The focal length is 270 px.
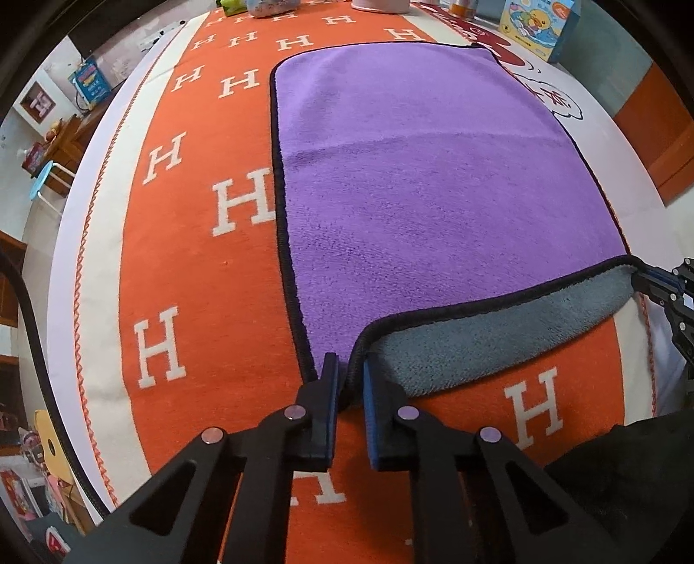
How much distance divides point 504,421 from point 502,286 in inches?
3.17

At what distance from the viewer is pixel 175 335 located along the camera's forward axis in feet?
0.47

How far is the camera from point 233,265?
0.15 metres

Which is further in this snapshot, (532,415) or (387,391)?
(532,415)

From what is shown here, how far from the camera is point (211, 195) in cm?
16.7

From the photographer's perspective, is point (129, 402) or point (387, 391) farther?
point (129, 402)

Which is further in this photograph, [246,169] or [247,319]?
[246,169]

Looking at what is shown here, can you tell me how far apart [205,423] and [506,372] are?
181mm

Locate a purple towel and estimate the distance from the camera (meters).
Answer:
[425,182], 0.156 meters

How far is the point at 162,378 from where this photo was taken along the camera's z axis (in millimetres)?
138

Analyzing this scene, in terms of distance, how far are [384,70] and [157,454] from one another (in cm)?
37.0

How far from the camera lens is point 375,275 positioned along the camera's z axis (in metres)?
0.14

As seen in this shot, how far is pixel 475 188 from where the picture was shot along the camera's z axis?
6.07 inches

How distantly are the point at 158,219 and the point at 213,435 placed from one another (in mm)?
180

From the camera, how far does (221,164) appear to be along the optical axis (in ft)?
0.57

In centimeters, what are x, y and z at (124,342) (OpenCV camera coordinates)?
(-16.3, 3.5, 14.4)

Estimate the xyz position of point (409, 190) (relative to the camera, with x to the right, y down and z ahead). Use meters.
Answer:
(0.040, -0.064, 0.155)

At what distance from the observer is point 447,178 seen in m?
0.16

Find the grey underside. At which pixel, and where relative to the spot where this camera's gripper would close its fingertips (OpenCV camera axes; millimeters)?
[490,343], offset (80, -8, 0)
